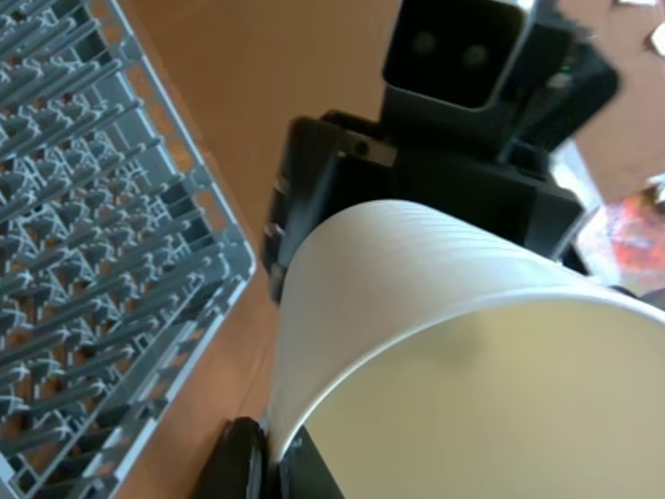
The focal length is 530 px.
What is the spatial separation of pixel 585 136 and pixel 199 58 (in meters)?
0.674

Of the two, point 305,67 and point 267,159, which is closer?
point 305,67

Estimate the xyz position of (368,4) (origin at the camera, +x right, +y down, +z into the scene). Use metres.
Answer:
(0.057, -0.404, 0.879)

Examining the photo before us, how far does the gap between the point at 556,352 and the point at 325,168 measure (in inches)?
4.04

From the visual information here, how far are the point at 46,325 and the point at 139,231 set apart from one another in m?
0.211

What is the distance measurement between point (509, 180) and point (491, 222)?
0.016m

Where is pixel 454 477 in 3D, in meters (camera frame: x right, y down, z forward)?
(0.027, 0.051, 0.121)

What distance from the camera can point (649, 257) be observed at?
0.973 m

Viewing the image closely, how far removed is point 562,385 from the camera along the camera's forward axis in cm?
11.3

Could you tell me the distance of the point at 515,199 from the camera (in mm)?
191

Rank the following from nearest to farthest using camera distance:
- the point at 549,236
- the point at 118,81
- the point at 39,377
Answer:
1. the point at 549,236
2. the point at 39,377
3. the point at 118,81

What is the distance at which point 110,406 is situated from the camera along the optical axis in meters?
0.485

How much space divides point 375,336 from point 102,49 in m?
0.726

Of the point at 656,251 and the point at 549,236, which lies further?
the point at 656,251

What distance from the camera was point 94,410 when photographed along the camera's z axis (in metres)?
0.480

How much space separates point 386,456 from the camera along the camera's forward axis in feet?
0.410

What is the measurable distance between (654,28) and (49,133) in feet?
2.872

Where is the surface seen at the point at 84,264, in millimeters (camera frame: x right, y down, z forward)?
(-269, 16, 542)

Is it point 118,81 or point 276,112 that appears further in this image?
point 276,112

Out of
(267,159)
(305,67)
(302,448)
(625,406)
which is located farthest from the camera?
(267,159)

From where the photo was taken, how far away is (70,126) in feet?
1.935

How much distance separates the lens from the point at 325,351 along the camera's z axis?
74mm

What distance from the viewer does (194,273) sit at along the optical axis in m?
0.728
